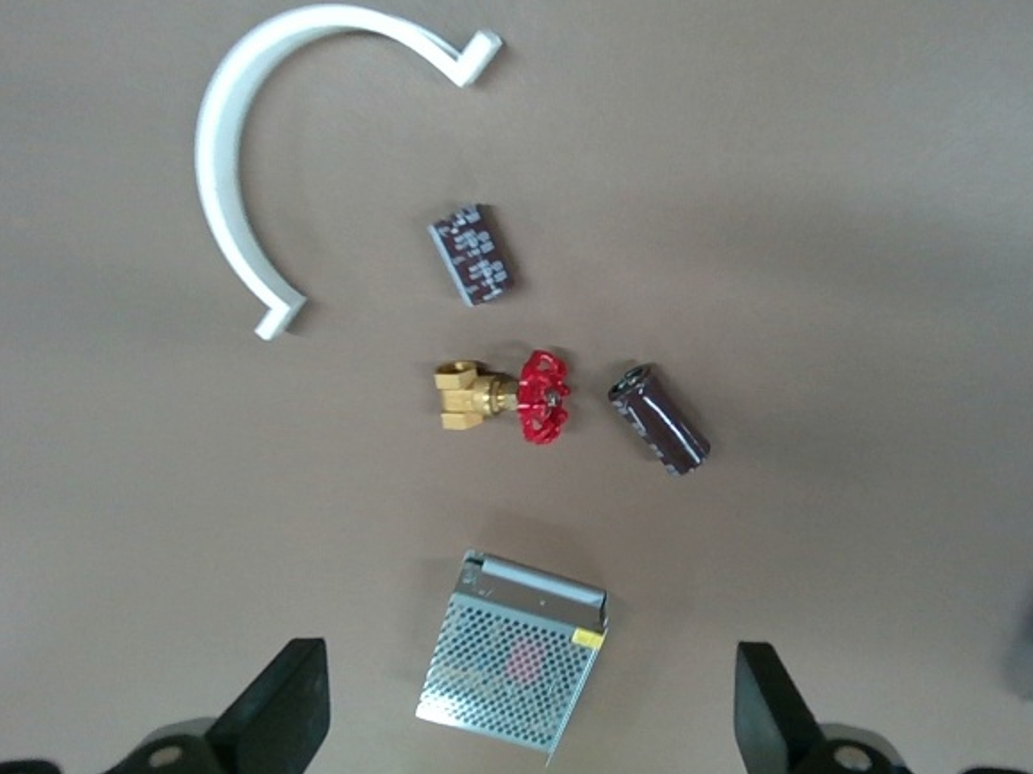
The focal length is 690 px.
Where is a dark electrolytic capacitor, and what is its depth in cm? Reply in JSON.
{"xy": [661, 418], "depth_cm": 38.1}
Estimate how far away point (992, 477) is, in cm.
41.3
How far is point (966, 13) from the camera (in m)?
0.32
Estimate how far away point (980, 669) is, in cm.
47.0
